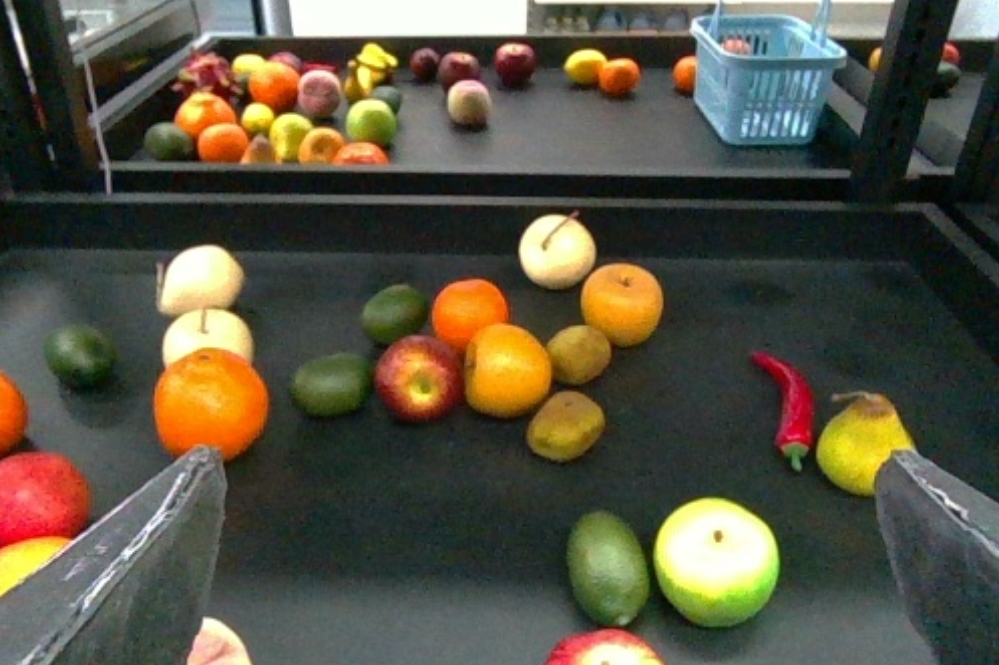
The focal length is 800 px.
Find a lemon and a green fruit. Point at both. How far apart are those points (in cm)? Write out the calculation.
Lemon: pixel (583, 67), depth: about 177.2 cm
Green fruit: pixel (606, 555), depth: about 56.0 cm
Difference across the image: about 70.8 cm
Depth difference = 177.2 - 56.0 = 121.2 cm
Total distance = sqrt(difference across the image^2 + depth difference^2) = sqrt(70.8^2 + 121.2^2) = 140.4 cm
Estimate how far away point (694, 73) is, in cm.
171.5
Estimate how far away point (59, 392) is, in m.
0.79
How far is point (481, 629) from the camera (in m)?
0.56
